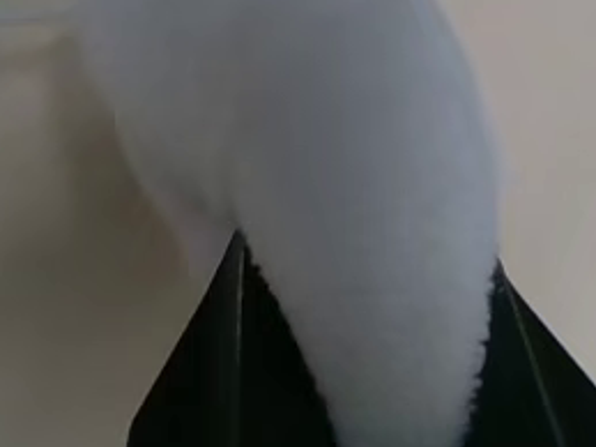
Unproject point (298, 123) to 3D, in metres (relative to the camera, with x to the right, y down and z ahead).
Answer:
(0.000, -0.008, 0.074)

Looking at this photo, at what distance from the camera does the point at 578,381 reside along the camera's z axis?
0.216ft

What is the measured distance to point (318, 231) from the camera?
68 mm

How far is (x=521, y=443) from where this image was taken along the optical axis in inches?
2.41

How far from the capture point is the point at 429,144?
0.246 feet

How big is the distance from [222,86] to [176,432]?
0.116 feet

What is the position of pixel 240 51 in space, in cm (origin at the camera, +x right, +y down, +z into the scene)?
(-0.5, -1.6, 8.4)

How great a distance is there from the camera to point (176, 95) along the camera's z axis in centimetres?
8.9

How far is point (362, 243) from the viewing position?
0.220 ft

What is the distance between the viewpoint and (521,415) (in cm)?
6.2

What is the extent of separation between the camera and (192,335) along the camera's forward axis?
66mm

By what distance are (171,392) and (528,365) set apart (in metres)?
0.025

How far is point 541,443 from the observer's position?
0.061m

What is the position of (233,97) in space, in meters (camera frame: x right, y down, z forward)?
(-0.006, -0.011, 0.081)

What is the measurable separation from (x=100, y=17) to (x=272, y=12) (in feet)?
0.096

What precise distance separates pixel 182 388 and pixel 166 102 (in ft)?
0.119
